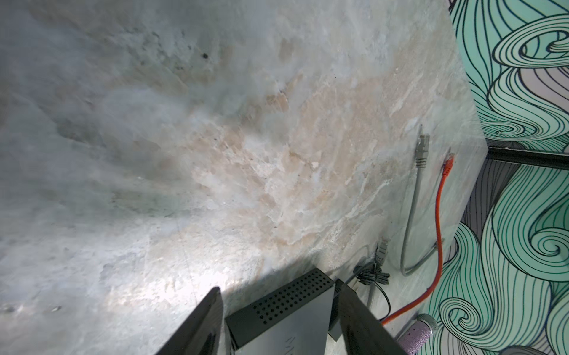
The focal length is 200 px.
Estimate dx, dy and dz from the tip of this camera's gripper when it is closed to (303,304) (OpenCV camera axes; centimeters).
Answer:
(2.0, 4.2, 6.8)

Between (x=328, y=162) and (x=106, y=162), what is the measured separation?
14.9cm

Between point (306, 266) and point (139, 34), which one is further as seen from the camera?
point (306, 266)

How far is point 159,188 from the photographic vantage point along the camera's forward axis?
0.10 meters

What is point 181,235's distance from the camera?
115mm

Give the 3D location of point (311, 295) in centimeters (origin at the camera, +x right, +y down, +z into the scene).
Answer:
(2.7, 9.1, 17.0)

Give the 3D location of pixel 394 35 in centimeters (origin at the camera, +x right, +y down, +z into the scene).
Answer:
(10.8, -12.9, 18.7)

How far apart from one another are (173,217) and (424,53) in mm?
297

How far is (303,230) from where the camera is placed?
179mm

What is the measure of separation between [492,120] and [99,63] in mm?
737

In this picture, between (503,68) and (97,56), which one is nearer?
(97,56)

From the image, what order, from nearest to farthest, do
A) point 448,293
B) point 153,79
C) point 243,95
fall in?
point 153,79
point 243,95
point 448,293

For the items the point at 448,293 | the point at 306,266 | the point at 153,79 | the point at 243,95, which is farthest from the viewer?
the point at 448,293

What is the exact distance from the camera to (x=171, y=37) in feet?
0.29

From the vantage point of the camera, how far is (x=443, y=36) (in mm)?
247

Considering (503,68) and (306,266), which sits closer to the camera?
(306,266)

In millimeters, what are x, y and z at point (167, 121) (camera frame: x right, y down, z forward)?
(-54, -27, 97)

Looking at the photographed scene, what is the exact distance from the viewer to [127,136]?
0.292ft

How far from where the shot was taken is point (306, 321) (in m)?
0.17

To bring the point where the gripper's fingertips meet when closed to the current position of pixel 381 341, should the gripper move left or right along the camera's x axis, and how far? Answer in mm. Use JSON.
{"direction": "right", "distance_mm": 33}

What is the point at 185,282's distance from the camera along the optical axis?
12.3 centimetres

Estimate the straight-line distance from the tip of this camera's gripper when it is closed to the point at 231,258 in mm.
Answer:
56

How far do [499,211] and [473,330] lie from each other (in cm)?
35.5

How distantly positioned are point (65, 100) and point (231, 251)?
0.11m

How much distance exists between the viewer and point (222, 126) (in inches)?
4.44

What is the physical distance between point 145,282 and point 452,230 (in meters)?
0.76

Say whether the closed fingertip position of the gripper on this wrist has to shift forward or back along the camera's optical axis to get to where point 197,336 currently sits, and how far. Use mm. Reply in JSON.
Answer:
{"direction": "back", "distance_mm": 28}
